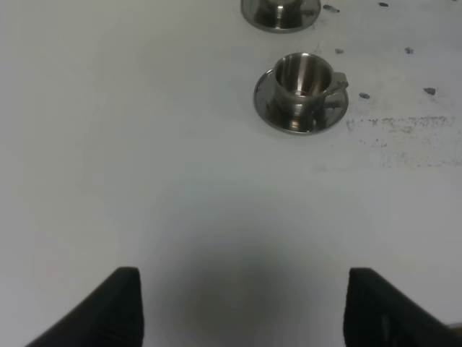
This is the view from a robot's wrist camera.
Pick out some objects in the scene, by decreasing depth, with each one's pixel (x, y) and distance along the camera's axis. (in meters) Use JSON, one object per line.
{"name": "metal saucer", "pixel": [335, 106], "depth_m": 0.441}
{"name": "metal cup", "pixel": [304, 82], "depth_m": 0.438}

